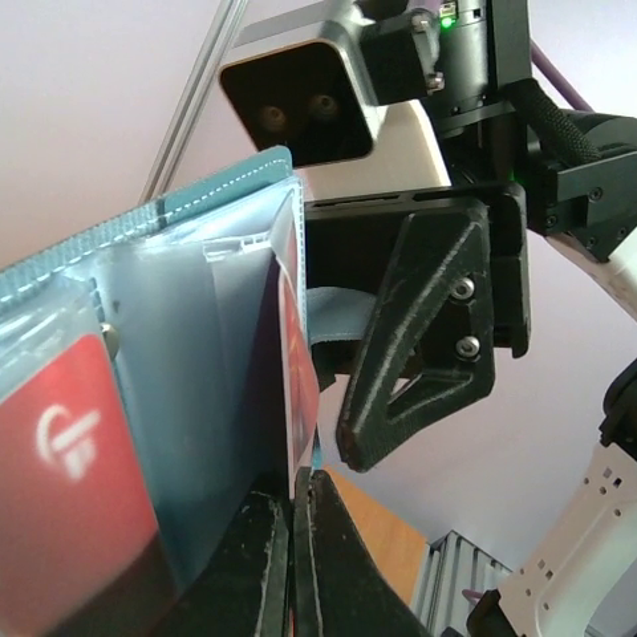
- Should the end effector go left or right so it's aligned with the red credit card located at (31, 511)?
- Left
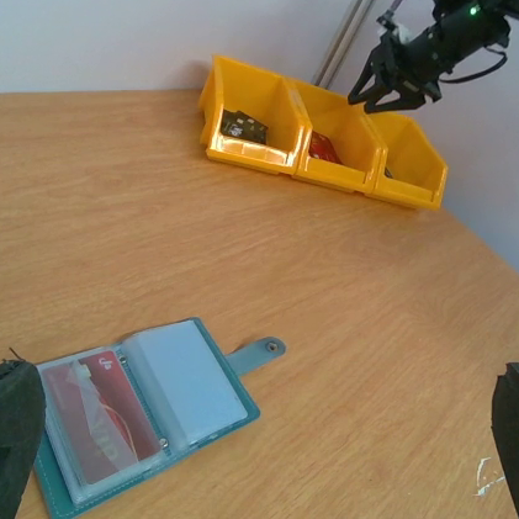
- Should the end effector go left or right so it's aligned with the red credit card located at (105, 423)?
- Left
